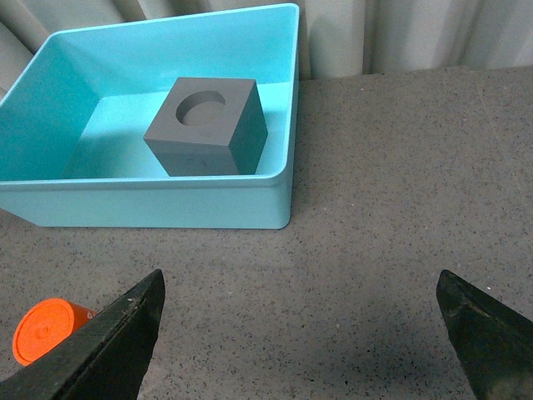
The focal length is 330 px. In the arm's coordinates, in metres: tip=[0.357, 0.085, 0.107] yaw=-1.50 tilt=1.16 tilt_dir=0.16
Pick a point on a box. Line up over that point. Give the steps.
Box: at (78, 166)
Where the gripper would land: (326, 379)
Error right in the image ≈ -0.291 m
Error up in the image ≈ 0.247 m
Image right, in the arm's axes = (cos(yaw), sin(yaw)) = (cos(-1.50), sin(-1.50)) = (0.071, -0.997)
Image up, in the arm's axes = (-sin(yaw), cos(yaw)) = (0.997, 0.071)
Move = error right * image right + error up * image up = -0.291 * (0.071, -0.997) + 0.247 * (0.997, 0.071) = (0.226, 0.308) m
Target = tip + move = (0.357, 0.085) + (0.226, 0.308) = (0.583, 0.393) m
Distance to move = sqrt(0.226^2 + 0.308^2) = 0.382 m
Already lined up (within 0.02 m)? 0.382 >= 0.02, so no
